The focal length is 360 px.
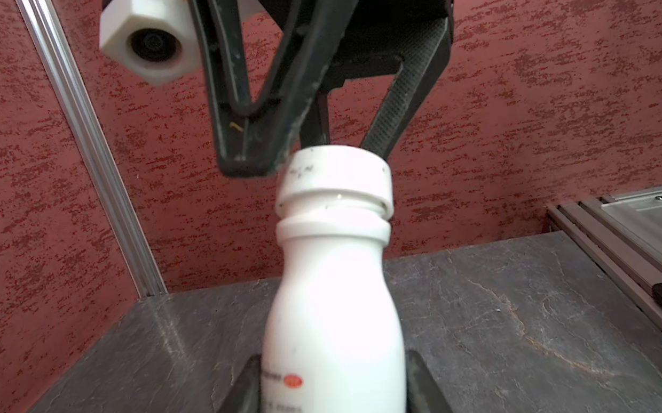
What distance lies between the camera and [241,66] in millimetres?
90

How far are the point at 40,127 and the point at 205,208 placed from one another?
27.8cm

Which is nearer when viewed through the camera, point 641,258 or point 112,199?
point 641,258

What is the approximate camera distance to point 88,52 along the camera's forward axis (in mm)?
591

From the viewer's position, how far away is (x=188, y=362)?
0.477 m

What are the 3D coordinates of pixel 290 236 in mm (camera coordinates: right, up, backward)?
(-10, -6, -87)

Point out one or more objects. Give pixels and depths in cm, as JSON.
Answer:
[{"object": "bottle", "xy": [333, 311], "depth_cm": 7.9}]

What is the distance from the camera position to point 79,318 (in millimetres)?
591

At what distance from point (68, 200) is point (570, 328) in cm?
71.3

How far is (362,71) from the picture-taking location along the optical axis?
14.1 centimetres

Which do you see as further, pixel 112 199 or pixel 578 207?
pixel 112 199

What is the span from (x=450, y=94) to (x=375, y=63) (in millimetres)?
442

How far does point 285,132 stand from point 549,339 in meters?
0.380

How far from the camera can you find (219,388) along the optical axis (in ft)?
1.384

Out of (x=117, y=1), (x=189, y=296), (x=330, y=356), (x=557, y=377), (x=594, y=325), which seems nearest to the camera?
(x=330, y=356)

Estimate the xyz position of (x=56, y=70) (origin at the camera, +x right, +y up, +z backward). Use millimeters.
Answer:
(-454, 213, -579)

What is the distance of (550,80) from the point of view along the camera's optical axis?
50.5 cm

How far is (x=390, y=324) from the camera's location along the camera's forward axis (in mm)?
84
